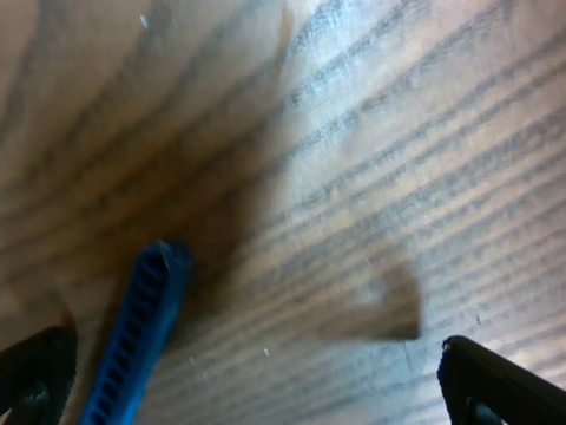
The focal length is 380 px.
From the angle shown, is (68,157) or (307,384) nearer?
(68,157)

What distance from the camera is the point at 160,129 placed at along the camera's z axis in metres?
0.085

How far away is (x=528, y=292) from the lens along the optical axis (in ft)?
0.361

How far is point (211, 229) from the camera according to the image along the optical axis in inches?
3.65

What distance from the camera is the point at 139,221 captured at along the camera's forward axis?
3.54 inches

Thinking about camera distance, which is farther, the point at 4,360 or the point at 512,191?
the point at 512,191

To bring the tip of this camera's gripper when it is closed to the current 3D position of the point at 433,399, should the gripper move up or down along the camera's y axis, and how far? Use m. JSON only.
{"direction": "down", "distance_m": 0.021}

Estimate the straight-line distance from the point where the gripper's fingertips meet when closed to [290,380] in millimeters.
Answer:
21

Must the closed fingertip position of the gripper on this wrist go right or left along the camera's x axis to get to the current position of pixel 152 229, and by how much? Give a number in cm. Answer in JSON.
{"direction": "left", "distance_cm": 2.4}

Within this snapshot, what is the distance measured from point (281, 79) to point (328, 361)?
7.6cm

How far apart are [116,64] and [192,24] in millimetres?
19

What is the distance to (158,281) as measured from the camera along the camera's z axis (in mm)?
91

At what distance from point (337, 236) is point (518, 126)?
5.1 cm

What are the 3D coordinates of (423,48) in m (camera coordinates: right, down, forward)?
(0.032, -0.037, 0.089)

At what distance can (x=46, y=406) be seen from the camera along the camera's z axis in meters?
0.080

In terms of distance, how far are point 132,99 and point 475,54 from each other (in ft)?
0.259

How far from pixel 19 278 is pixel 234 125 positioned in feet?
0.212

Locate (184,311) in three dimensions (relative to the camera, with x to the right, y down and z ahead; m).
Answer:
(-0.026, 0.026, 0.098)

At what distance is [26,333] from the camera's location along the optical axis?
9.3 cm

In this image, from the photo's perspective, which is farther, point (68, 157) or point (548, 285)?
point (548, 285)

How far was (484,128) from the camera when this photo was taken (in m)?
0.096

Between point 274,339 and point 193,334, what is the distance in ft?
0.071

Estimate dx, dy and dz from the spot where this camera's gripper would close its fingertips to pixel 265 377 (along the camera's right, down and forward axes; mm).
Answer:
(3, 12, 11)

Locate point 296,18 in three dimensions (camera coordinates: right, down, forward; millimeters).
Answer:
(3, -42, 84)

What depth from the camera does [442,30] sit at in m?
0.089
